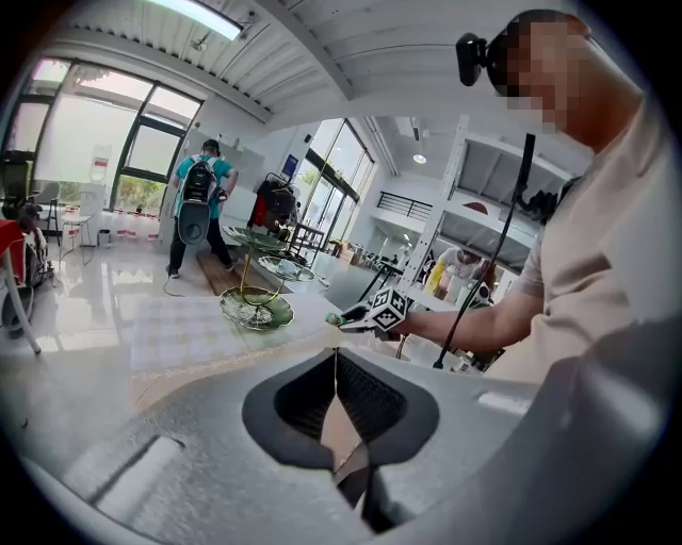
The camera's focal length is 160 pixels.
Q: I want to know how far the spot at (271,149) is from the camera. Measure in m.
A: 2.72
Q: Tell me the distance between the camera and the spot at (292,247). Measure in m.
A: 3.85
Q: How far back from the lens is the spot at (471,244) (m)?
A: 0.95
Q: For this image, determine the depth of the spot at (408,323). Measure in m.
A: 0.40
Q: What's the spatial distance between the spot at (471,244) and the spot at (342,218) (m)?
A: 5.46
Q: Nearer to camera: the spot at (384,336), or the spot at (342,218)?
A: spot at (384,336)
Q: Checking: how far is the spot at (271,149) from the spot at (384,336) (m)?
A: 3.80
Q: What's the camera depth reading for the spot at (241,220) (m)?
A: 2.54
